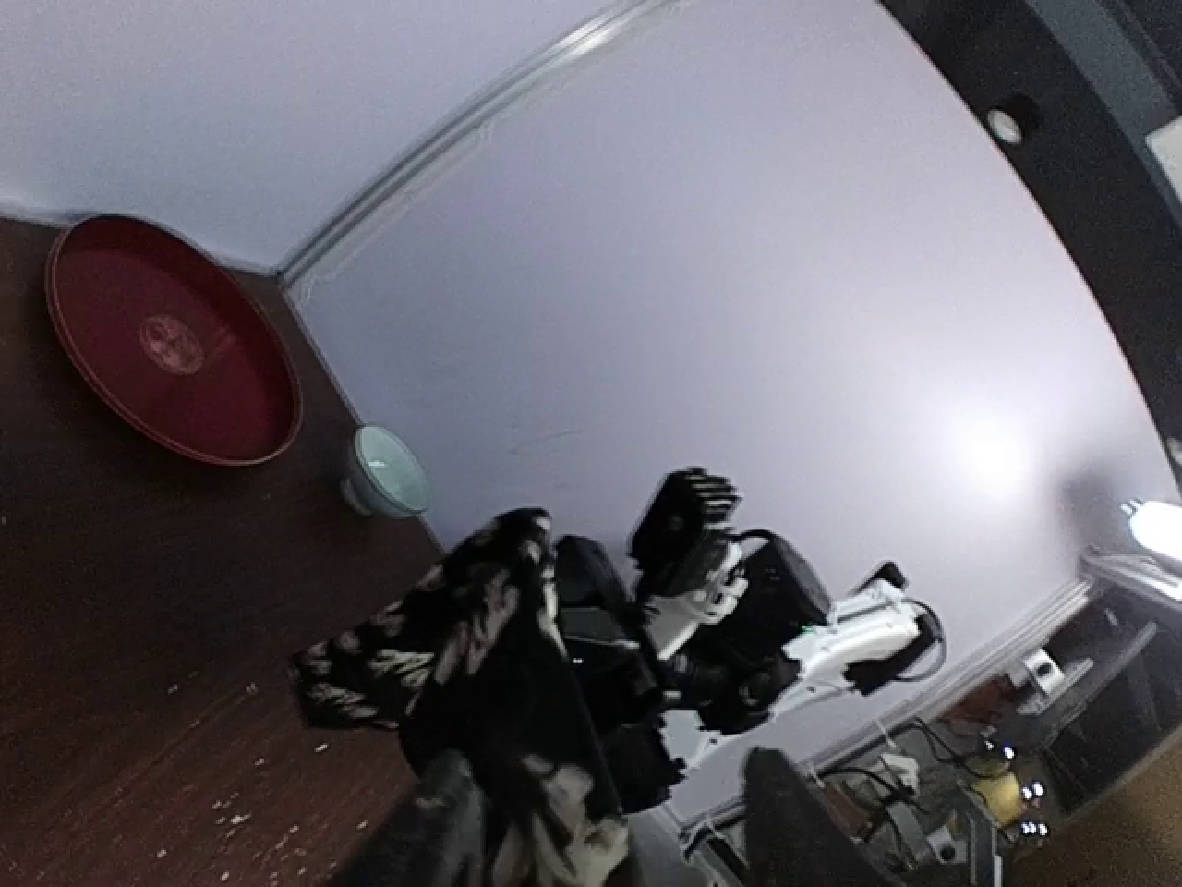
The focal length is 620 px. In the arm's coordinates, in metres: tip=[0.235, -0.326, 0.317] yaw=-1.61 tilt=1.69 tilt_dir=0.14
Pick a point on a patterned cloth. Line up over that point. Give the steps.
Patterned cloth: pixel (462, 666)
Spot straight below the gripper: below the image
Error right in the image ≈ 0.003 m
Error up in the image ≈ 0.102 m
Image right, in the arm's axes = (cos(yaw), sin(yaw)) = (cos(-1.61), sin(-1.61)) = (-0.039, -0.999)
Image up, in the arm's axes = (-sin(yaw), cos(yaw)) = (0.999, -0.039)
Move = error right * image right + error up * image up = 0.003 * (-0.039, -0.999) + 0.102 * (0.999, -0.039) = (0.102, -0.007) m
Target = tip + move = (0.235, -0.326) + (0.102, -0.007) = (0.337, -0.333) m
Length of the move = sqrt(0.102^2 + (-0.007)^2) = 0.102 m
Already lined up (within 0.02 m)? 0.102 >= 0.02, so no
